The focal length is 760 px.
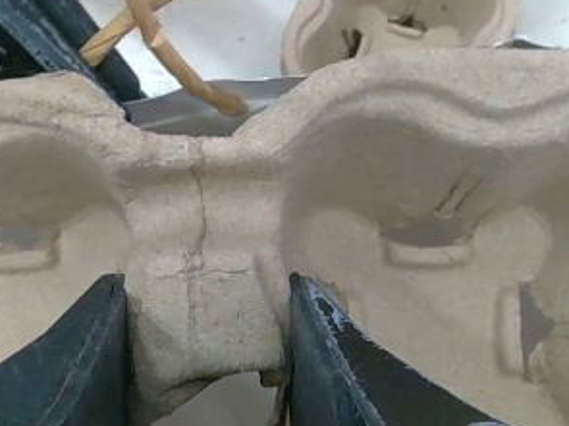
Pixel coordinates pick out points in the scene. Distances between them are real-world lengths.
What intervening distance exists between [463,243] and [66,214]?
8.6 cm

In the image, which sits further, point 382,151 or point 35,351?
point 382,151

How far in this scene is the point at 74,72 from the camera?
5.66 inches

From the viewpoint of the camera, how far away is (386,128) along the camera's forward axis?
0.139 metres

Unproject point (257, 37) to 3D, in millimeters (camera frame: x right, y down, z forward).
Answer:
(-17, -106, 459)

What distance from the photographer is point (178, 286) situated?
0.126 m

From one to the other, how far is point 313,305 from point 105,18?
39.2 centimetres

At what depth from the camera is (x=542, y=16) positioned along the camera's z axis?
0.448 metres

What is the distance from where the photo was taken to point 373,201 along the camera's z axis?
0.521 ft

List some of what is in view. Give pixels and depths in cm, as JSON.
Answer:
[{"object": "pulp cup carrier", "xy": [492, 228], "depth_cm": 16.8}]

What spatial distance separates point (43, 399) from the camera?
0.083 metres

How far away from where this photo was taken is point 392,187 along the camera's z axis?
15.5 cm

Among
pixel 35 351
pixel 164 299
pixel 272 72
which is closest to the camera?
pixel 35 351

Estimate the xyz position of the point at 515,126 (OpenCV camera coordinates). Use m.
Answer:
(0.042, -0.016, 0.142)

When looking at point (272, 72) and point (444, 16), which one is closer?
point (444, 16)

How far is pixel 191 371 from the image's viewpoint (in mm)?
123

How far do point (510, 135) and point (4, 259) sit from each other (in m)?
0.108

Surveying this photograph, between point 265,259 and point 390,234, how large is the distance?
0.147 ft
